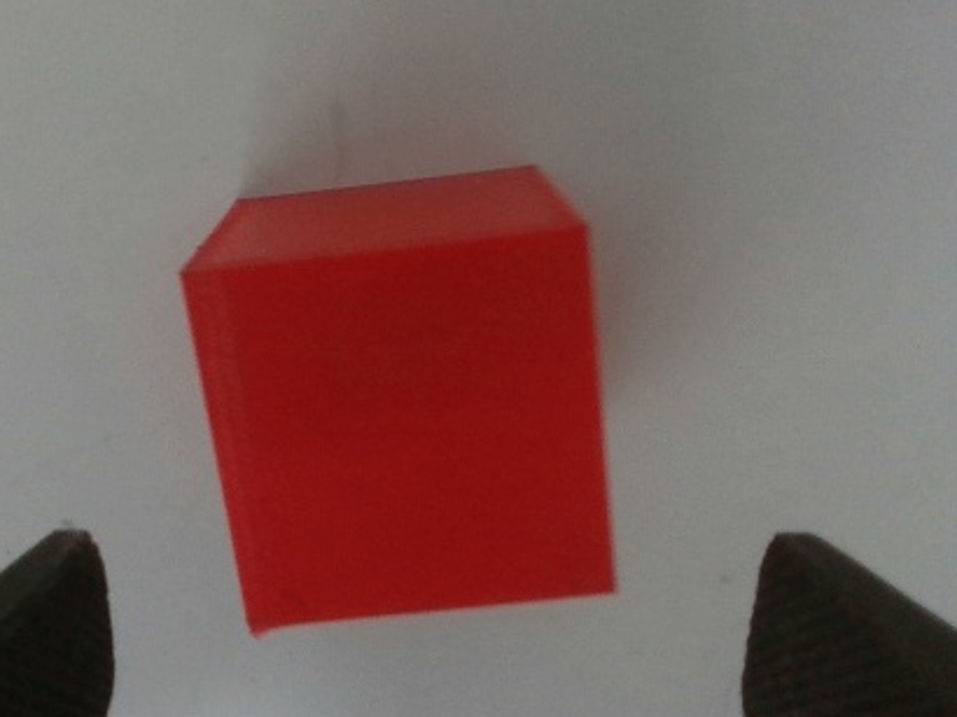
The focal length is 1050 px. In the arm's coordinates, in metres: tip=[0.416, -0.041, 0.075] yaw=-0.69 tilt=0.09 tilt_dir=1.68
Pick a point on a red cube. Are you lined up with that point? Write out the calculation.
Red cube: pixel (404, 421)
Where the gripper would land: (431, 522)
Offset right in the image ~ -0.004 m
Offset up in the image ~ 0.015 m
Image right, in the arm's axes = (cos(yaw), sin(yaw)) = (cos(-0.69), sin(-0.69)) = (0.771, -0.637)
Image up, in the arm's axes = (-sin(yaw), cos(yaw)) = (0.637, 0.771)
Move = offset right * image right + offset up * image up = -0.004 * (0.771, -0.637) + 0.015 * (0.637, 0.771) = (0.006, 0.014) m
Goal = tip + move = (0.416, -0.041) + (0.006, 0.014) = (0.422, -0.027) m
Length of the move = sqrt(0.006**2 + 0.014**2) = 0.015 m
Lined up (within 0.02 m)? 0.015 < 0.02, so yes
